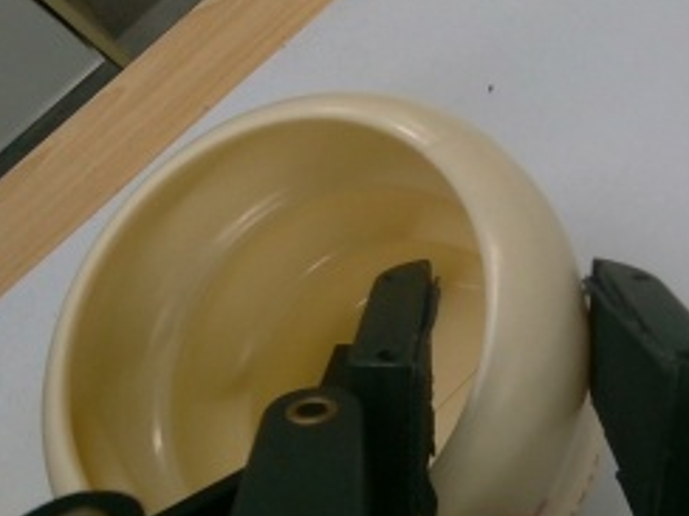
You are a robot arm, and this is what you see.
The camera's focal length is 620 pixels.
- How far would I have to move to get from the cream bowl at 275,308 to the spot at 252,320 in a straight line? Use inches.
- About 0.3 in.
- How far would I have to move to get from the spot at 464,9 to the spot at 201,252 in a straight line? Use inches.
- About 6.1 in.
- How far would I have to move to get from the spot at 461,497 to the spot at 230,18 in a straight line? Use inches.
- About 12.3 in.
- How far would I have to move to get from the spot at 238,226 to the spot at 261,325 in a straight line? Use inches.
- About 1.1 in.
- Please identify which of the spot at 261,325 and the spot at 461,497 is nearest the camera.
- The spot at 461,497.
